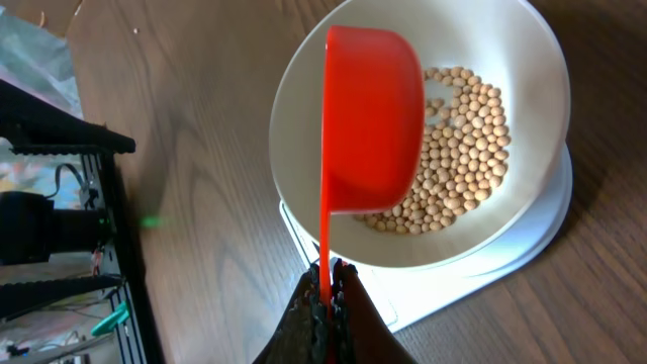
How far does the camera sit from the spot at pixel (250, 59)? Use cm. Estimated at 39.7 centimetres.
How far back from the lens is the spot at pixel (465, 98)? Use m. It's 0.215 metres away.
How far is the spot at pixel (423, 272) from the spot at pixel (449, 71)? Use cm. Roughly 14.3 centimetres in a straight line.
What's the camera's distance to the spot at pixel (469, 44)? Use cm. I'd say 19.6 centimetres.
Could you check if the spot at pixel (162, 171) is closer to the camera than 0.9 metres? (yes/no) yes
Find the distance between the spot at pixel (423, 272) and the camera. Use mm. Roughly 239 millimetres from the viewpoint.
